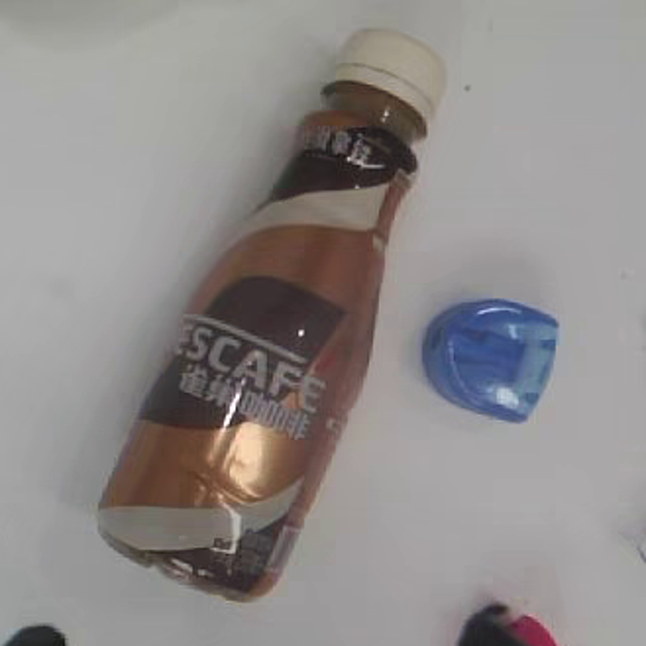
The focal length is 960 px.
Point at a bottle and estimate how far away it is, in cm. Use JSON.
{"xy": [230, 446], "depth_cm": 25.7}
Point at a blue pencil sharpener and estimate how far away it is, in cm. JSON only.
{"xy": [487, 352], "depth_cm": 30.7}
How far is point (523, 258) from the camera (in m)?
0.322
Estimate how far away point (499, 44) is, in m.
0.315
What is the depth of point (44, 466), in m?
0.307
